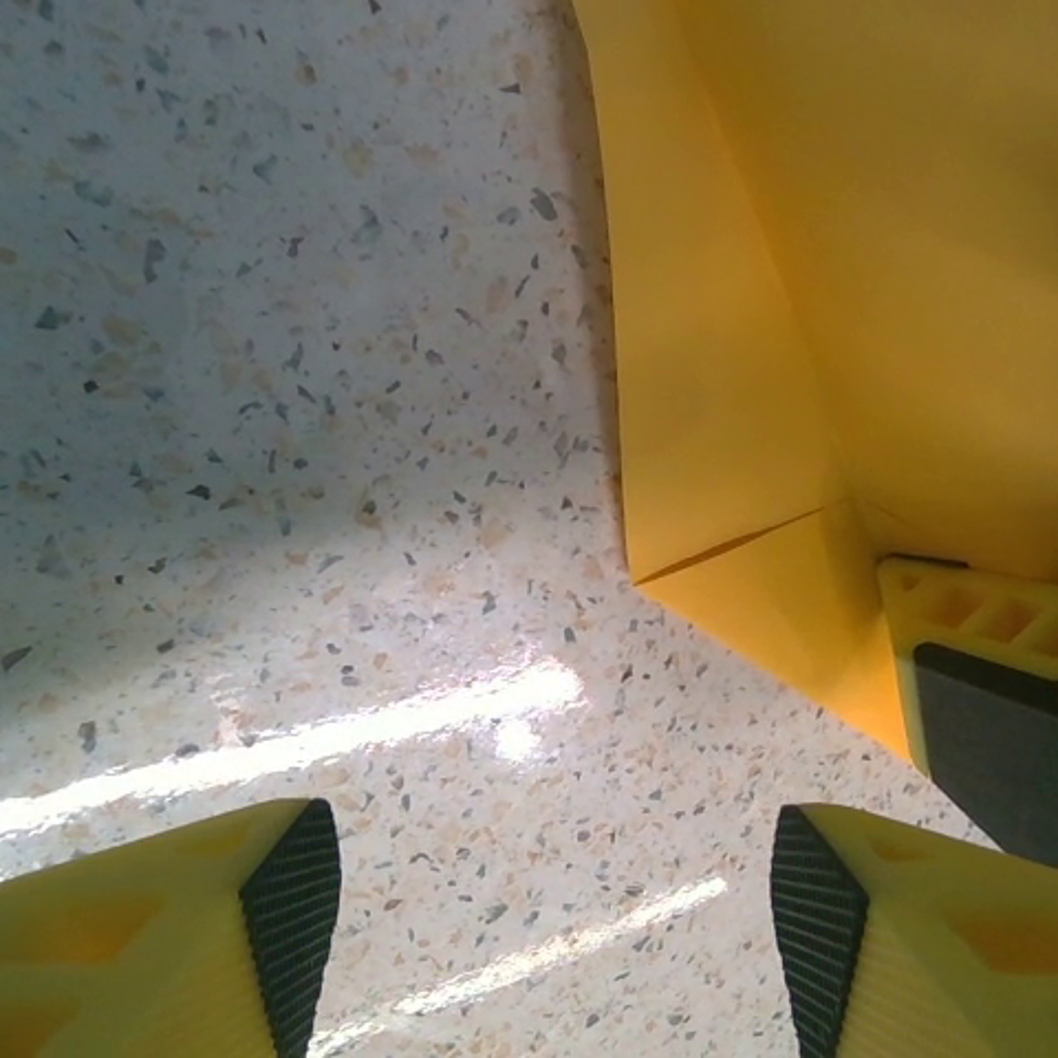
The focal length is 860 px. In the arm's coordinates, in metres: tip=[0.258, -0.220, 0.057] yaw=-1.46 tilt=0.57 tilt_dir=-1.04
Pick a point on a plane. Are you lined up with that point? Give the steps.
Plane: at (873, 287)
Going straight down, the gripper lands at: (399, 682)
Error right in the image ≈ 0.074 m
Error up in the image ≈ 0.060 m
Image right, in the arm's axes = (cos(yaw), sin(yaw)) = (cos(-1.46), sin(-1.46)) = (0.111, -0.994)
Image up, in the arm's axes = (-sin(yaw), cos(yaw)) = (0.994, 0.111)
Move = error right × image right + error up × image up = 0.074 × (0.111, -0.994) + 0.060 × (0.994, 0.111) = (0.068, -0.067) m
New position = tip + move = (0.258, -0.220) + (0.068, -0.067) = (0.326, -0.287) m
Distance to move = √(0.068² + (-0.067)²) = 0.095 m
Lined up (within 0.02 m)? 0.095 ≥ 0.02, so no
